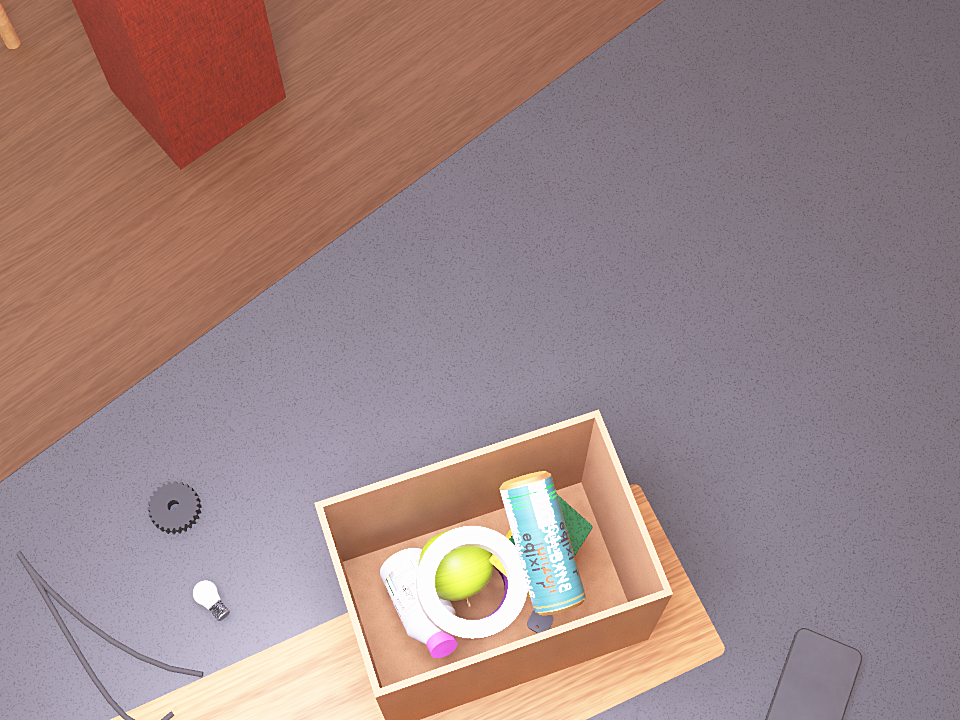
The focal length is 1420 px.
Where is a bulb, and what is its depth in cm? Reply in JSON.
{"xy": [210, 599], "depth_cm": 155.9}
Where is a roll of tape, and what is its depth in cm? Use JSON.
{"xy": [490, 545], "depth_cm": 141.6}
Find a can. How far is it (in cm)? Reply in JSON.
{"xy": [543, 543], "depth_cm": 137.2}
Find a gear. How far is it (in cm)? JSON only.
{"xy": [178, 516], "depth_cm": 160.3}
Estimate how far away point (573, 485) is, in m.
1.629
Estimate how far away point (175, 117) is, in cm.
249.2
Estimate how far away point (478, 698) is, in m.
1.535
